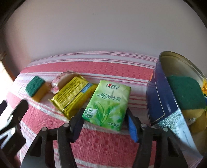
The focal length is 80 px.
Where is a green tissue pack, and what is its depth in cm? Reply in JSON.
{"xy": [107, 103], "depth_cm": 10.7}
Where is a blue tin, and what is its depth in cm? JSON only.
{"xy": [159, 98], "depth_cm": 9.6}
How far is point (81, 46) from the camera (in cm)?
28.9
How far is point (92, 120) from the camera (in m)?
0.09
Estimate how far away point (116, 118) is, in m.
0.09
